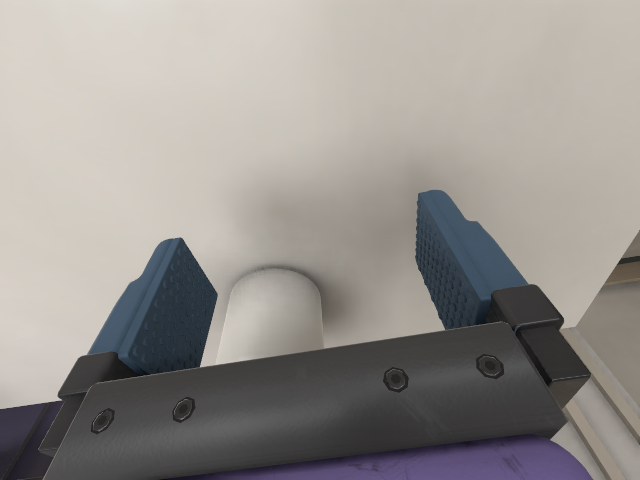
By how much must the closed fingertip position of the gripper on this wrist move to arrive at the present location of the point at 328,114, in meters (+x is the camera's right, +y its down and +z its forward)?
(0.010, -0.067, 0.020)

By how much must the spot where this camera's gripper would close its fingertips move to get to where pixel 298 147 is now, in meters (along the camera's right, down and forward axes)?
(-0.006, -0.054, 0.030)

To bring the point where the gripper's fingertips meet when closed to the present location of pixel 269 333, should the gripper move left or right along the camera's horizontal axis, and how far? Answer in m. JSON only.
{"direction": "left", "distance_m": 0.023}

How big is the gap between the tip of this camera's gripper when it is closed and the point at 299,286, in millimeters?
84

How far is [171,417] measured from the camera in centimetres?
6.1

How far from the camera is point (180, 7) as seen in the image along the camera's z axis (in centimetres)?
12.1

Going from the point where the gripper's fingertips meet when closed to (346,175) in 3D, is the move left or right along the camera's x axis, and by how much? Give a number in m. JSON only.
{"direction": "right", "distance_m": 0.021}

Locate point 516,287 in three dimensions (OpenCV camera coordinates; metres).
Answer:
(0.049, 0.012, 0.075)

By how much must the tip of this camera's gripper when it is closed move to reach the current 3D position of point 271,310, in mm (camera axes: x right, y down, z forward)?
(-24, 40, 56)

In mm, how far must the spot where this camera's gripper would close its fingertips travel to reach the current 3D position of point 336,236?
74

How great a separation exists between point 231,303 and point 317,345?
0.219ft

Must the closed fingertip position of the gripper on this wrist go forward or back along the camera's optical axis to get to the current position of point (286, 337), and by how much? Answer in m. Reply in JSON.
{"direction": "forward", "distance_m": 0.044}

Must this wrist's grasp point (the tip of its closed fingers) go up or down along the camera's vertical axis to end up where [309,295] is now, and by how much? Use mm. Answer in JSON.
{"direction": "down", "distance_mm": 35}

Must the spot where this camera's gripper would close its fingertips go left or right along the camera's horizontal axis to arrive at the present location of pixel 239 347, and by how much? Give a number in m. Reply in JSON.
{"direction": "left", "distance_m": 0.040}

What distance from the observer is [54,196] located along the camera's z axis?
0.565 ft

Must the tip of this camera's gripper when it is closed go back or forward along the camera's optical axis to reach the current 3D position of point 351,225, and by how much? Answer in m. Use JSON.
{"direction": "forward", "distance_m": 0.067}

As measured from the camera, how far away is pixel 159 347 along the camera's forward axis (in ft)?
0.318

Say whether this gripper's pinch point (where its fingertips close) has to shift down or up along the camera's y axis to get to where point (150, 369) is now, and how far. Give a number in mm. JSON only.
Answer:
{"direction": "down", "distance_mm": 35}

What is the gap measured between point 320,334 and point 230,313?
0.061 meters

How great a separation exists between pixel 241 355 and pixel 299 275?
70 millimetres
